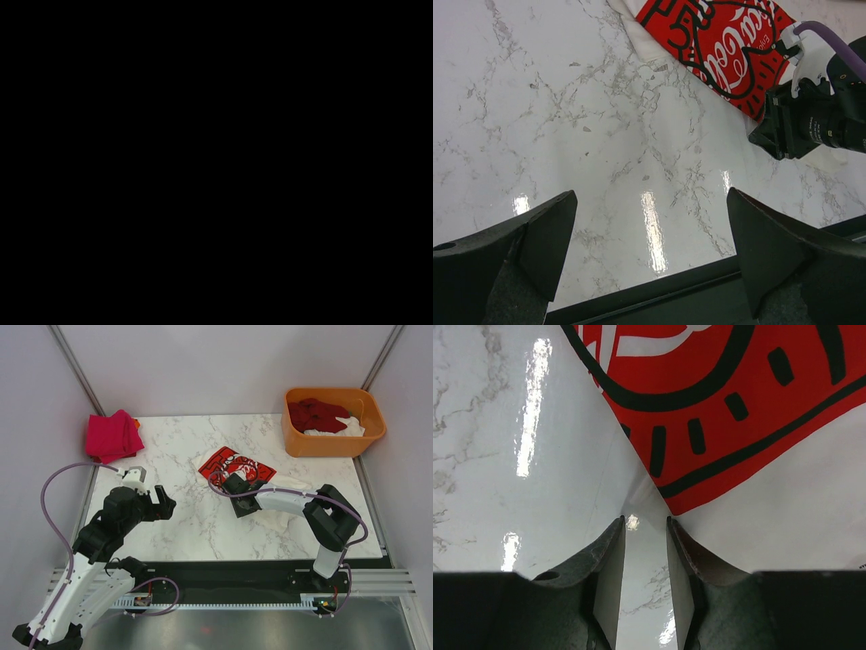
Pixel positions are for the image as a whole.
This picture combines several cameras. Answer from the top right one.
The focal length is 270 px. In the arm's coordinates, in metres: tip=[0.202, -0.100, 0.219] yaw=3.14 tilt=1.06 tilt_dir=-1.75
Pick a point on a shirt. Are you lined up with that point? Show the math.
Shirt: pixel (717, 40)
Where the gripper would land, going straight down: (603, 201)
Error right in the image ~ 0.168 m
Error up in the image ~ 0.250 m
Image right, in the arm's axes = (cos(yaw), sin(yaw)) = (cos(3.14), sin(3.14)) = (-1.000, 0.002)
Image up, in the arm's axes = (-sin(yaw), cos(yaw)) = (-0.002, -1.000)
Move = error right * image right + error up * image up = 0.168 * (-1.000, 0.002) + 0.250 * (-0.002, -1.000) = (-0.169, -0.250) m
Target = tip + move = (0.202, -0.100) + (-0.169, -0.250) = (0.033, -0.350) m
Distance to move = sqrt((-0.169)**2 + (-0.250)**2) = 0.302 m
Lined up (within 0.02 m)? 0.302 >= 0.02, so no
